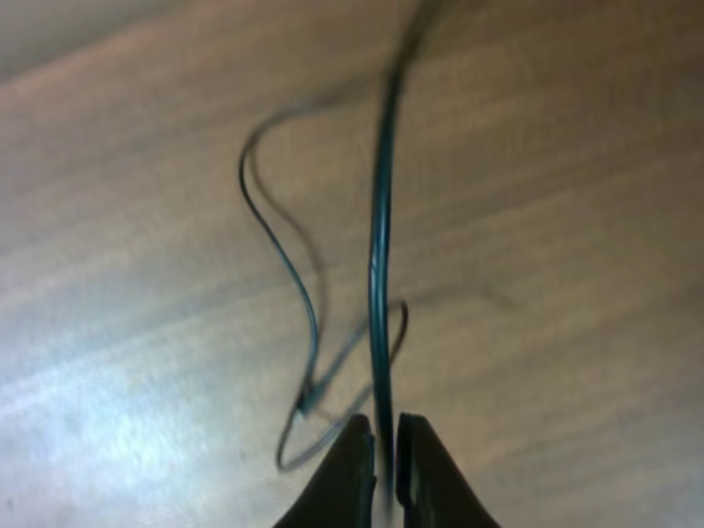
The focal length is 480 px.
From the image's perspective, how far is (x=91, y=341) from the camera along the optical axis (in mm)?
339

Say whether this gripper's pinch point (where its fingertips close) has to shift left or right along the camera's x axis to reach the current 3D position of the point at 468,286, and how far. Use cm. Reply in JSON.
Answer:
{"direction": "right", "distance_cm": 6.7}

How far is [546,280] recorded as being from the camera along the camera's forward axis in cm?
28.9

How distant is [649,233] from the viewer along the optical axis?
28.2 centimetres

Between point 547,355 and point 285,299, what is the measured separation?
0.170 metres

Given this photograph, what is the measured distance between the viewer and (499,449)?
0.278 m

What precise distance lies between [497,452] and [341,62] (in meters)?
0.281

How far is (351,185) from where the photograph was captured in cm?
32.3

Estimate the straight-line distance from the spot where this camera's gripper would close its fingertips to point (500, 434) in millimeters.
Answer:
213

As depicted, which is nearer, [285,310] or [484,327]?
[484,327]

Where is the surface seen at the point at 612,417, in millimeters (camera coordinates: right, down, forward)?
(154, 91, 268)

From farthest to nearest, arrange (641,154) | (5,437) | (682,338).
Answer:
(5,437) > (641,154) > (682,338)

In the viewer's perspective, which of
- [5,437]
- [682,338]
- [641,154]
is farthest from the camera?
[5,437]

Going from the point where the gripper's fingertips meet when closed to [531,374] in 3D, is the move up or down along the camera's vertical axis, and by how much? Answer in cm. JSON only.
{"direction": "down", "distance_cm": 3.3}

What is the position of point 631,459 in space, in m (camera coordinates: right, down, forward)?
(0.163, 0.114, 0.263)

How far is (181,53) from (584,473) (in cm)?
39.7

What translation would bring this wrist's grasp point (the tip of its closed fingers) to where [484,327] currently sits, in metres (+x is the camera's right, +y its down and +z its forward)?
(0.076, 0.005, 0.197)

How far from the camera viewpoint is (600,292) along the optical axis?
0.923 ft

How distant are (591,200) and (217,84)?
0.899 feet

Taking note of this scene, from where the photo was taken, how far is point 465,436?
0.928ft

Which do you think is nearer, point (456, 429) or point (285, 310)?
point (456, 429)

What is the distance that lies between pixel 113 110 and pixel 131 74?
31mm

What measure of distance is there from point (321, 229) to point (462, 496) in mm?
269

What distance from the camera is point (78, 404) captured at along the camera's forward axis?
33.3 centimetres

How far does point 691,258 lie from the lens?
27.5cm

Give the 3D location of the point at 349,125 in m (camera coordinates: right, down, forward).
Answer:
(-0.001, -0.096, 0.331)

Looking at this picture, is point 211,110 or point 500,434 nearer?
point 500,434
